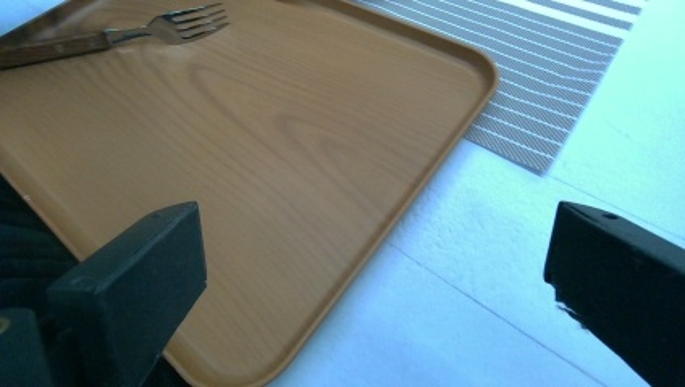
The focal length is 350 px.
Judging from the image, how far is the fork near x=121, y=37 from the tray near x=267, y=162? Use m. Approx. 0.204 meters
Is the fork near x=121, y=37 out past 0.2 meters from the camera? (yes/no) Yes
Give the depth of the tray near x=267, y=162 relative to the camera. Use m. Approx. 0.225 meters
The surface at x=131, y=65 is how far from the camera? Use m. Approx. 0.287 meters
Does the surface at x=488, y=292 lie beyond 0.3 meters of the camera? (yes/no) No
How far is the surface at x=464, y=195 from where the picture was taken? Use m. Approx. 0.205 meters
